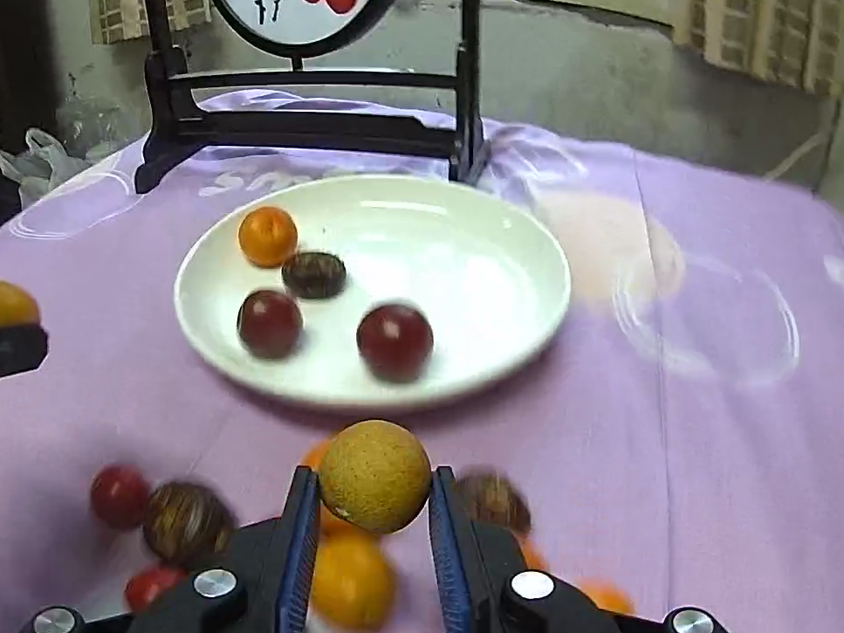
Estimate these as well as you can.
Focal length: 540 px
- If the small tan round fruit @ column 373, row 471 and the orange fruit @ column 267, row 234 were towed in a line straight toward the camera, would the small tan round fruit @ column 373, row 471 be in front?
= yes
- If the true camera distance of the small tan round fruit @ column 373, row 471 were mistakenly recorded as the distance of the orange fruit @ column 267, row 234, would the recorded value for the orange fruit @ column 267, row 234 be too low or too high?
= too low
